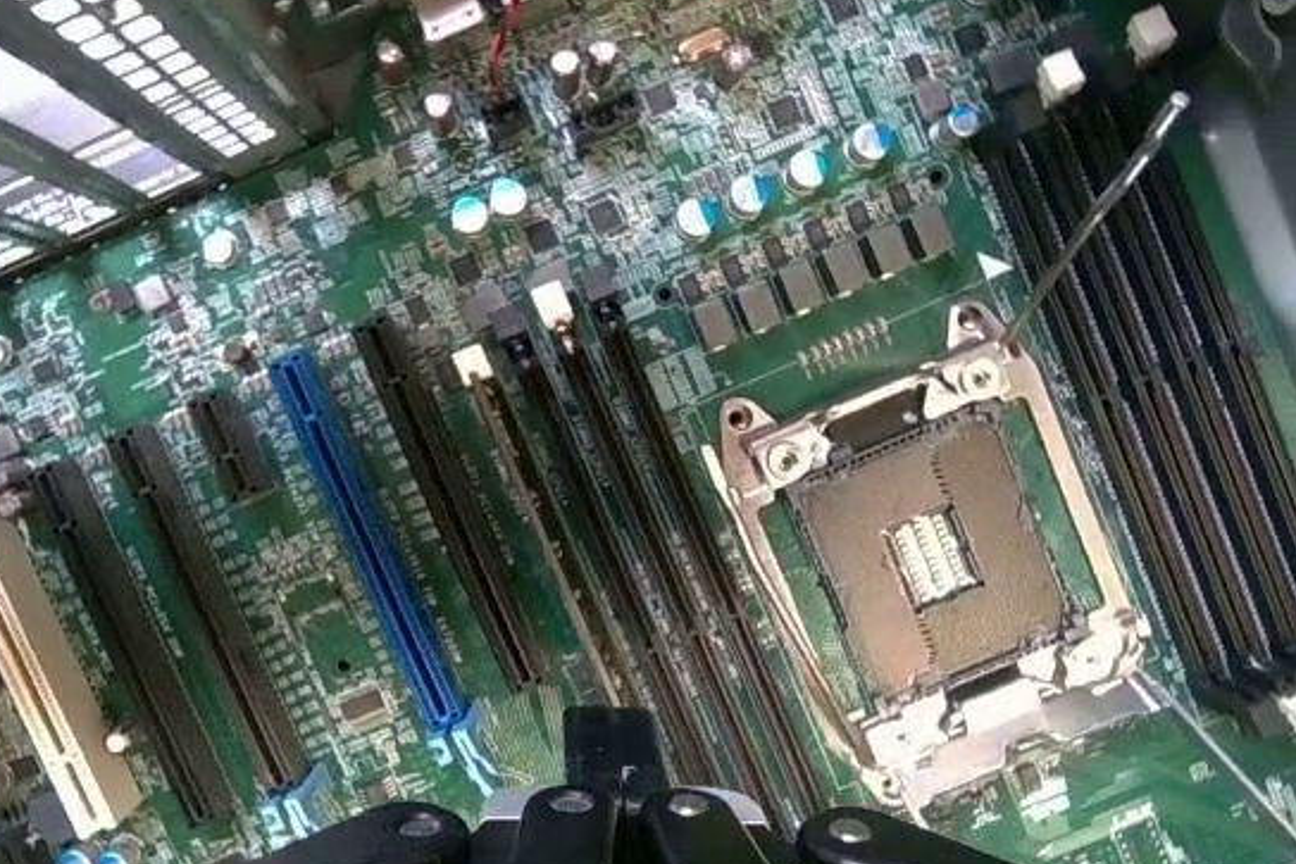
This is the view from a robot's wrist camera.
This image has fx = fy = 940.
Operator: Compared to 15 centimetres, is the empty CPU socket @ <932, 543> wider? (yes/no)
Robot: No
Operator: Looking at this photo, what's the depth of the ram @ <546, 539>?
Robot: The depth is 21.5 centimetres.
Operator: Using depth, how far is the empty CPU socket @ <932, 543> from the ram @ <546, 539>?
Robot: Roughly 8.9 centimetres in a straight line.
